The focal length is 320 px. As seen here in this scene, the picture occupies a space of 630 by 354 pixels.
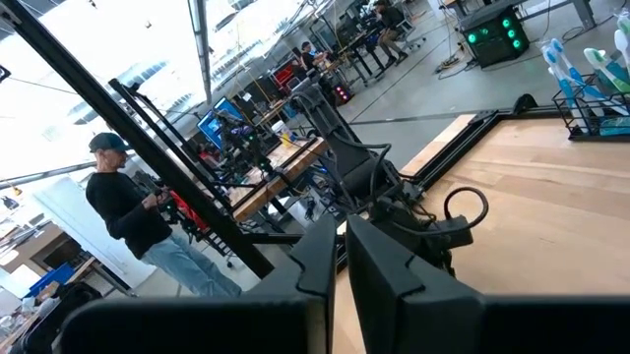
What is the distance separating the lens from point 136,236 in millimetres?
2070

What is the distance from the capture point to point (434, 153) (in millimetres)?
944

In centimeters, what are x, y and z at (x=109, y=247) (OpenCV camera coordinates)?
(-333.7, 120.5, 519.3)

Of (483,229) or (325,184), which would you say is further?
(325,184)

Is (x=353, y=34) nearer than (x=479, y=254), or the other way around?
(x=479, y=254)

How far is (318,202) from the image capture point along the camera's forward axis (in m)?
2.977

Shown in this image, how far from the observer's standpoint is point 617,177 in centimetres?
50.5

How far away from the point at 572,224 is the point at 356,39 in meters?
5.895

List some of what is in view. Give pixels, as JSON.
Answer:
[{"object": "person", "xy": [129, 216]}]

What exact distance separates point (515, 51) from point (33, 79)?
4.957m

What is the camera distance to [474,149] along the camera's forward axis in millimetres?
835

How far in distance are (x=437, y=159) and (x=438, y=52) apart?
506.5 cm

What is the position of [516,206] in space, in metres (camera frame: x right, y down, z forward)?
(0.382, 0.060, 0.594)

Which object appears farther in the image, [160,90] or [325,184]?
[160,90]

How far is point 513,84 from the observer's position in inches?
113.32

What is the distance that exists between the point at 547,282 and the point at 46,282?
19.001ft

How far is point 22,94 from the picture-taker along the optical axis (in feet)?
10.857

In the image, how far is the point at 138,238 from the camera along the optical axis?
6.815 feet
